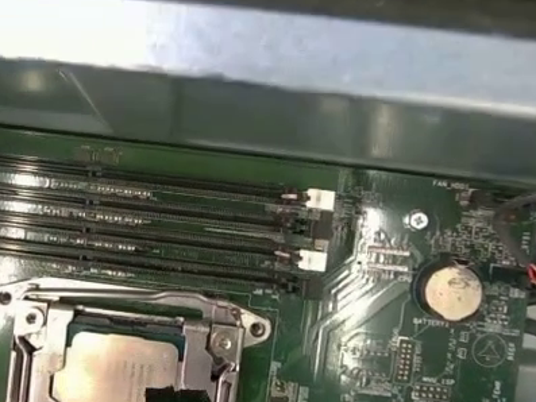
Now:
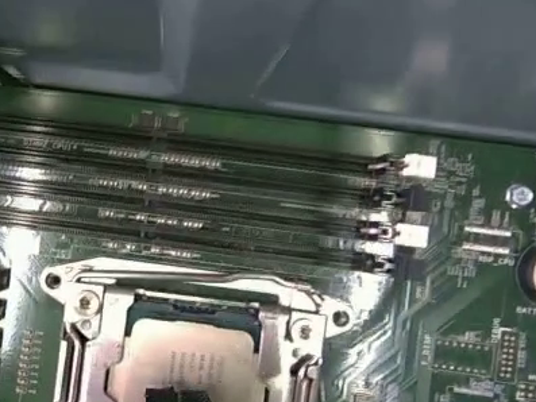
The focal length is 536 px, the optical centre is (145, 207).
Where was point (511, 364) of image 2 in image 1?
[407, 368]
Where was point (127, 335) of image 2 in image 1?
[68, 346]
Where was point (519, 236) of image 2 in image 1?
[416, 256]
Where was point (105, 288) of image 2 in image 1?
[49, 304]
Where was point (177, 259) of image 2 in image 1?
[113, 278]
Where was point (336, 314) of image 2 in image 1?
[254, 326]
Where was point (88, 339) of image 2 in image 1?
[35, 349]
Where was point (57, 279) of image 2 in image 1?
[8, 297]
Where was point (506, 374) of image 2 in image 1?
[403, 376]
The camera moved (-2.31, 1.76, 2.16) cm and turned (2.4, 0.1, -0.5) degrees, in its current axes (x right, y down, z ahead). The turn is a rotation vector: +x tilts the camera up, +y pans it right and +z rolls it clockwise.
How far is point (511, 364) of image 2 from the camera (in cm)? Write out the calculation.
Match in image 1: (407, 368)
Lens distortion: small
Without the rotation = (407, 368) rotated by (-2.4, -0.1, 0.5) degrees = (408, 395)
Parallax in x = 408 - 511 = -103 px
Pixels from centre = 408 - 145 = 263 px
Depth = (focal length * move right - pixels from centre * move ahead) / parallax = (536 * (-2.31) - 263 * 2.16) / (-103) = (-1238.16 - 568.08) / (-103) = -1806.24 / (-103) = 17.5 cm
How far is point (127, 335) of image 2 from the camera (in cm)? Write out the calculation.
Match in image 1: (68, 346)
Lens distortion: small
Without the rotation = (68, 346) rotated by (-2.4, -0.1, 0.5) degrees = (65, 370)
Parallax in x = 65 - 127 = -62 px
Pixels from centre = 65 - 145 = -80 px
Depth = (focal length * move right - pixels from centre * move ahead) / parallax = (536 * (-2.31) - (-80) * 2.16) / (-62) = (-1238.16 - (-172.8)) / (-62) = -1065.36 / (-62) = 17.2 cm
